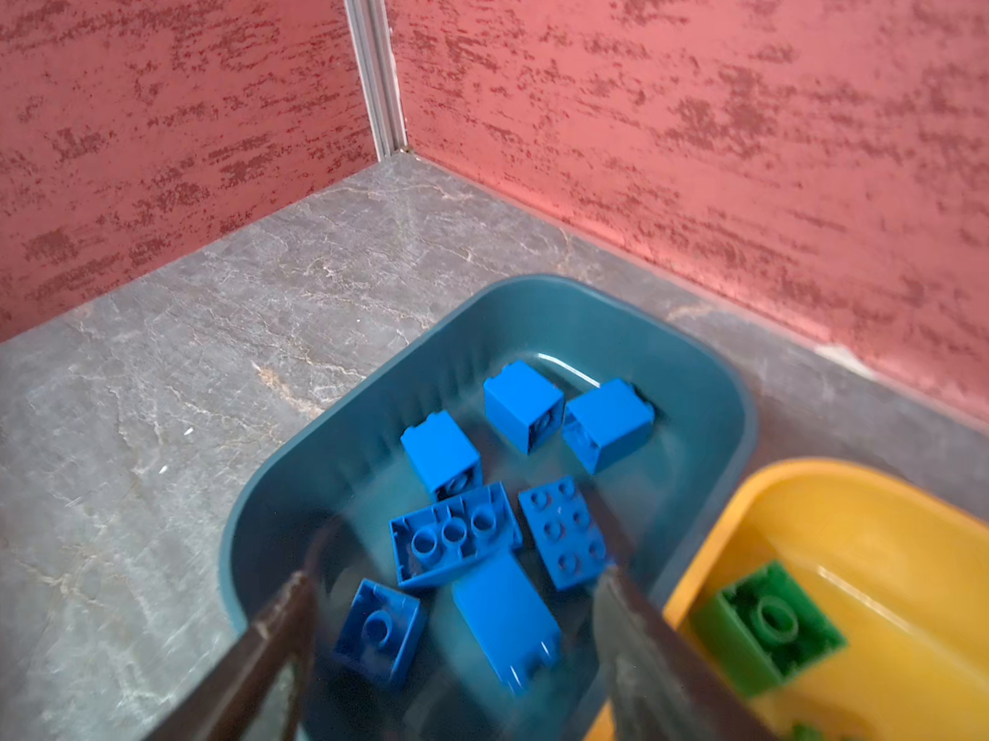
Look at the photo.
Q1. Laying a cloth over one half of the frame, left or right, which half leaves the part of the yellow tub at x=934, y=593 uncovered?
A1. left

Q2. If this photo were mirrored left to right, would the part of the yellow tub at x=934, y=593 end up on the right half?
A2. no

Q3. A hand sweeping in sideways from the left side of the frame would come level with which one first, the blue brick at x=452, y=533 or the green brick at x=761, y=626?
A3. the blue brick

